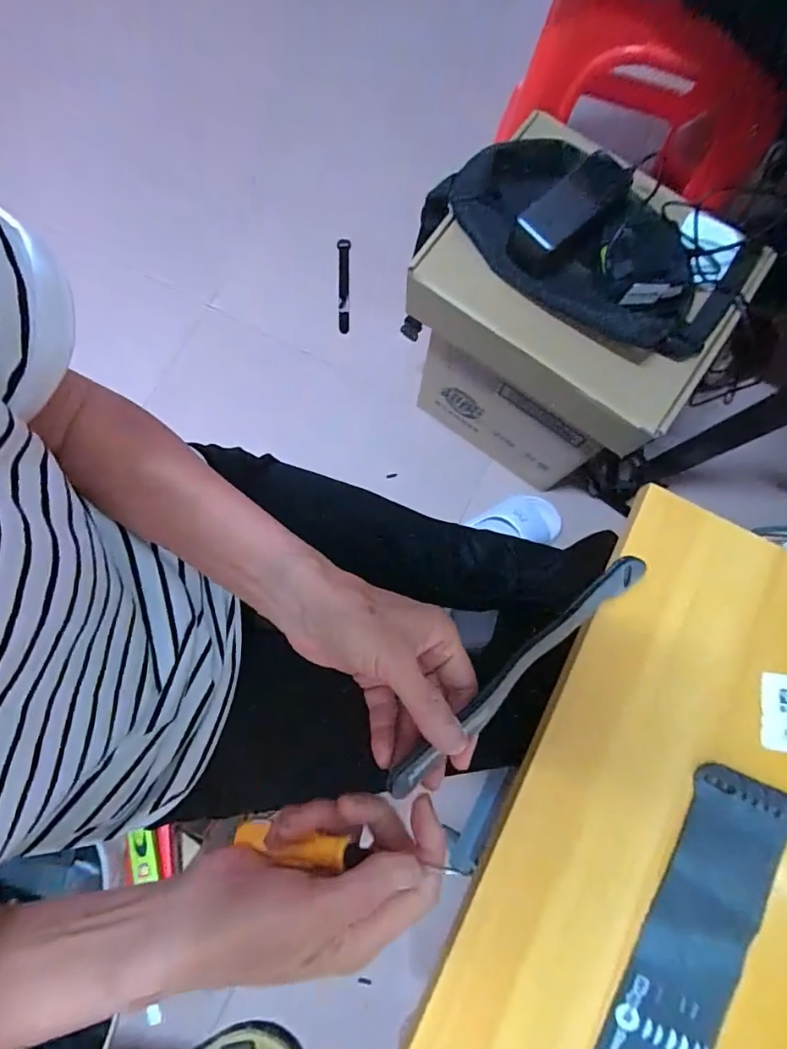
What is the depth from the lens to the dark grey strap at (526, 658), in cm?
27.6
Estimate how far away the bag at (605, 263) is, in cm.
51.8
